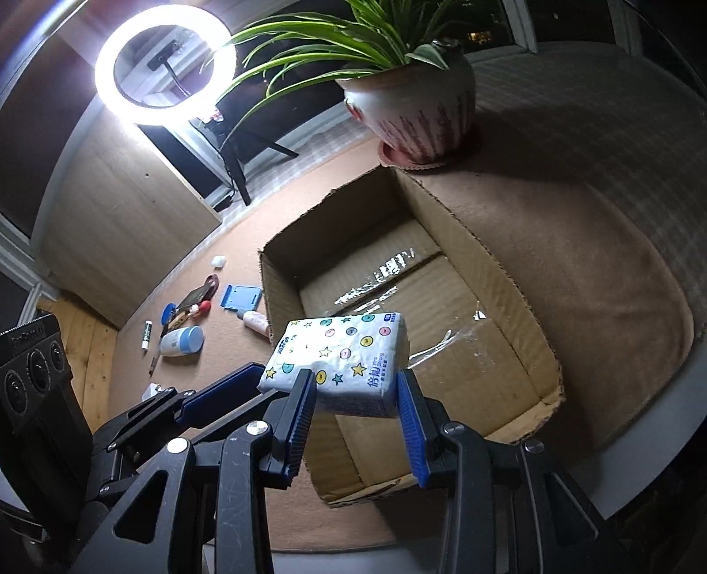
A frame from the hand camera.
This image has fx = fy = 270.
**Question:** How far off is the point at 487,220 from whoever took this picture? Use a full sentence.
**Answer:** The range from the camera to the point at 487,220 is 244mm.

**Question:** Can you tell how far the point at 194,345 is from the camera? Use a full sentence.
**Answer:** In camera coordinates, the point at 194,345 has a depth of 353mm.

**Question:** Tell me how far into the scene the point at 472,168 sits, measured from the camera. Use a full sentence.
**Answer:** The range from the camera to the point at 472,168 is 280mm.

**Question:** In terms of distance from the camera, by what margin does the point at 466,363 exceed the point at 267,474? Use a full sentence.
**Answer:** In this image, the point at 466,363 is behind the point at 267,474 by roughly 131mm.

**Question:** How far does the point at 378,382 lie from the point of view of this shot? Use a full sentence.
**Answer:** In this image, the depth of the point at 378,382 is roughly 115mm.

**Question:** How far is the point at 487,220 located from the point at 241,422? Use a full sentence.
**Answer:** The point at 241,422 lies at a distance from the point at 487,220 of about 270mm.

